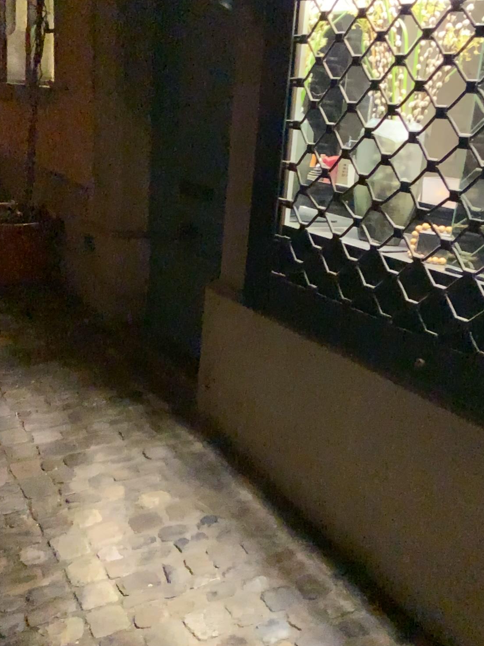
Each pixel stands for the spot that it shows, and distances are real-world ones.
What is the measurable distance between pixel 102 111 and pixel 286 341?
1911 millimetres

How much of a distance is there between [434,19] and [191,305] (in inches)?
68.1

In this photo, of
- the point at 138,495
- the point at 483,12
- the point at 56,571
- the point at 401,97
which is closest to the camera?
the point at 483,12

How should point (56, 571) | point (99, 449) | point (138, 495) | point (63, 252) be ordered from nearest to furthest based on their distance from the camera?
point (56, 571), point (138, 495), point (99, 449), point (63, 252)

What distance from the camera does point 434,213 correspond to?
5.66 feet

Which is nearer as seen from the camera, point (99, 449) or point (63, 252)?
point (99, 449)

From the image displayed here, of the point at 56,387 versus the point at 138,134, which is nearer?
the point at 56,387

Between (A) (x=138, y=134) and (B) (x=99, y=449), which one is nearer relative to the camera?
(B) (x=99, y=449)

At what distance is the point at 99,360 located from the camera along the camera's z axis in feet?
10.4

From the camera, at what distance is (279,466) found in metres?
2.35

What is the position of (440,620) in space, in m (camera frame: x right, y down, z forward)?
(0.51, 0.76, 1.77)

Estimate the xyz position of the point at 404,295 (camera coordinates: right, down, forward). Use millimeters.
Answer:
(433, -74, 1838)

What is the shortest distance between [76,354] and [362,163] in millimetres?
1792

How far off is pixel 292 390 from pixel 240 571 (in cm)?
59

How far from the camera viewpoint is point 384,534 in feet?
6.33

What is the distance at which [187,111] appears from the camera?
3102mm

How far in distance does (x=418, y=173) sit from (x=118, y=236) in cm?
212

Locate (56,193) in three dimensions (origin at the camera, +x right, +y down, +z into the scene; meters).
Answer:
(-1.06, -0.74, 4.03)

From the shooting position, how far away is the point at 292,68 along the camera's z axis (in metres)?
2.12

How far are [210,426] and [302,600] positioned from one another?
94 centimetres

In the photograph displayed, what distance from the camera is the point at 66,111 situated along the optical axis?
152 inches

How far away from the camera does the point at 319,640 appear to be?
68.5 inches

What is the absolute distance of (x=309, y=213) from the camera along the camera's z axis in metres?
2.22
